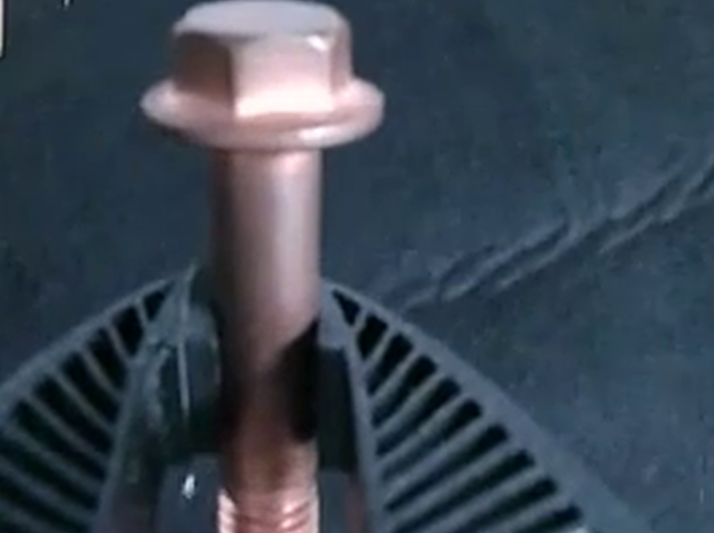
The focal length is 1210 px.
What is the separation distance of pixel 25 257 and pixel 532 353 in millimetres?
138

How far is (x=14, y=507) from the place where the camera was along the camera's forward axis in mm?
98

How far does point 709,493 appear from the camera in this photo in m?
0.332

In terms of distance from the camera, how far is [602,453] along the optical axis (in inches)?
12.97

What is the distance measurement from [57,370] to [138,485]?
0.015 m

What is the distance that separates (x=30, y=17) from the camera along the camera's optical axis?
347 millimetres

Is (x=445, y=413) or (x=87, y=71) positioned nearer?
(x=445, y=413)

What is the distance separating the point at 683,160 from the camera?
37.8 centimetres

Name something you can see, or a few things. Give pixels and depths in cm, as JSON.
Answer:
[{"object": "bolt", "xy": [265, 138], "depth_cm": 10.8}]

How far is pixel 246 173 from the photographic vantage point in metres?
0.110

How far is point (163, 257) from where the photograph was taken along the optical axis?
1.064 feet

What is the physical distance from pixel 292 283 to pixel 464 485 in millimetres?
29

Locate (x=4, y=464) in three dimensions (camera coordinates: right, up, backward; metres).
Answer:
(-0.029, -0.016, -0.101)

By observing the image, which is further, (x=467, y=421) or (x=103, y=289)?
(x=103, y=289)

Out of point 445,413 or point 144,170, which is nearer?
point 445,413

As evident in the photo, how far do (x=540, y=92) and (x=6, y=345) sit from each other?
177mm

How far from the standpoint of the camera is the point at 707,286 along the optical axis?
0.360 meters

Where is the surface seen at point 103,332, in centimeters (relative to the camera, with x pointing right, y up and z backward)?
(-2.4, -0.6, -11.7)
